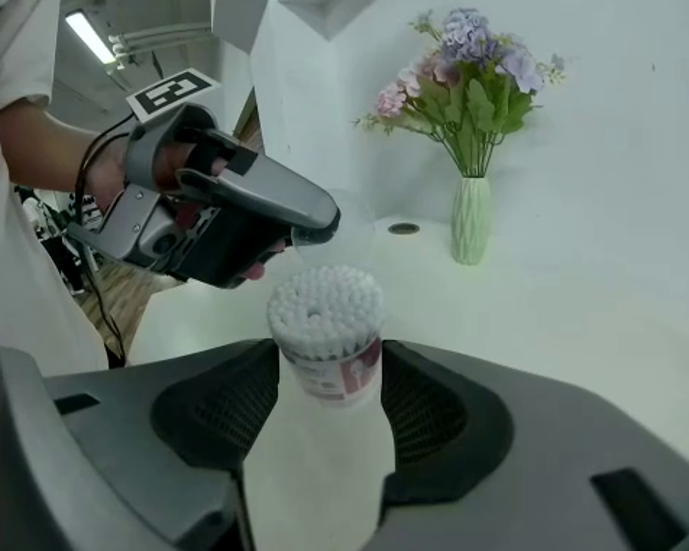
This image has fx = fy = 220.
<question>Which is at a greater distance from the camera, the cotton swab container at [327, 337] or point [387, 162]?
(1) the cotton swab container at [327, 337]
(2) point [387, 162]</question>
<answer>(2)</answer>
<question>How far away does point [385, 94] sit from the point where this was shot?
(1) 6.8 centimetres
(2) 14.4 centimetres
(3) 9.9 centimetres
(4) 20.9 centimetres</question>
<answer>(4)</answer>
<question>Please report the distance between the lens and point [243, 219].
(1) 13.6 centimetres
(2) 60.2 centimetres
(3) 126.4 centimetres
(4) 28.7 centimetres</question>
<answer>(1)</answer>
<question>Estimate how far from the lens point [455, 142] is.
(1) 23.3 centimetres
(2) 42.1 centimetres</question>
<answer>(1)</answer>
